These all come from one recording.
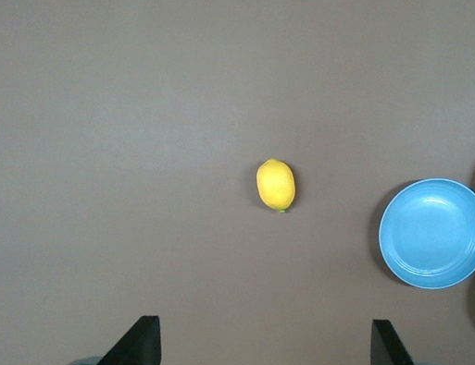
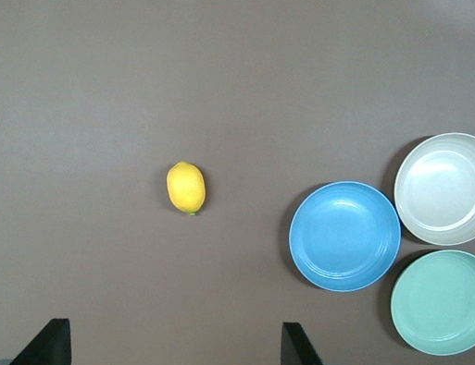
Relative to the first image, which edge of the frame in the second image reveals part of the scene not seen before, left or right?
right
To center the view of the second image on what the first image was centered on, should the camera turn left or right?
left
